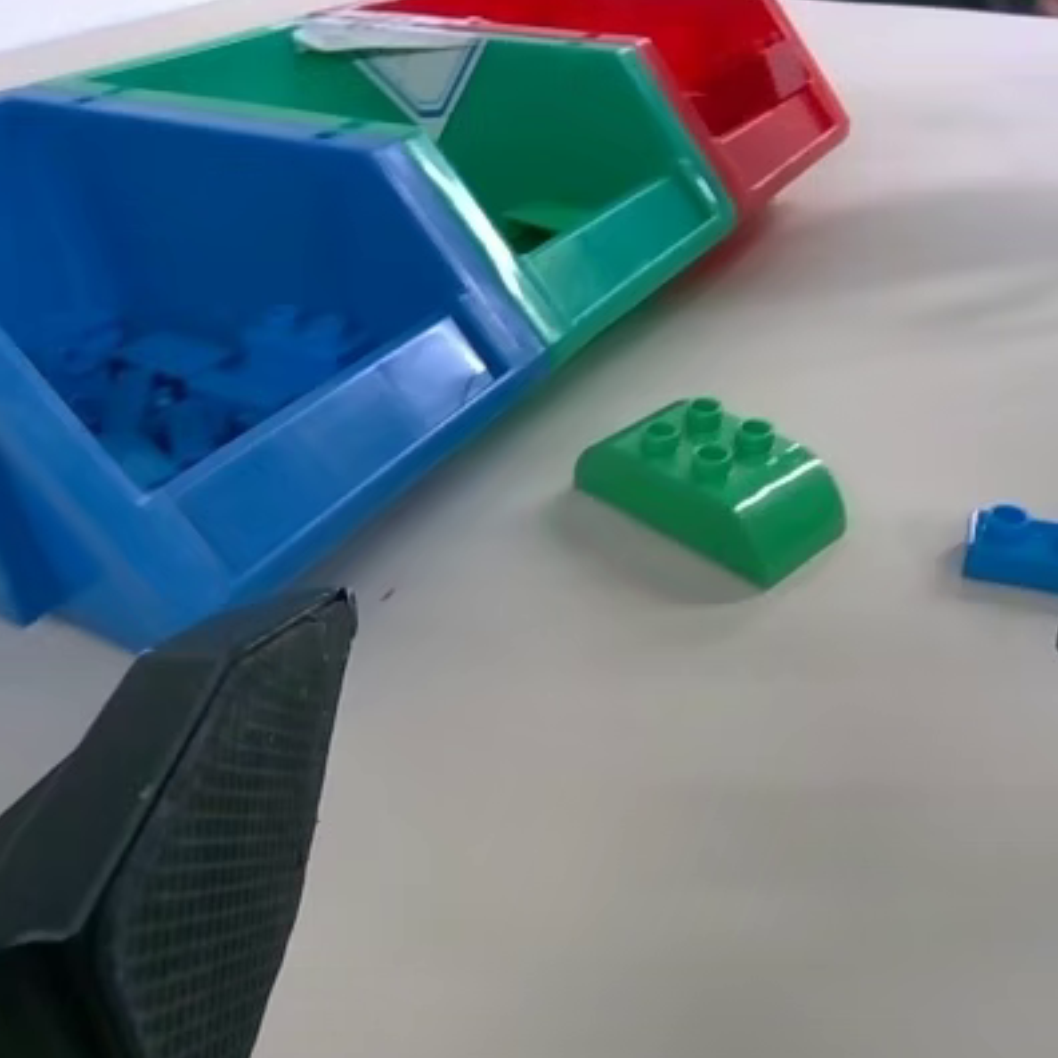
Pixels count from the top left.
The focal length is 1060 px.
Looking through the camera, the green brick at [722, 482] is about 24.3 cm away.
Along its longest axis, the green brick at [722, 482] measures 5.7 cm.
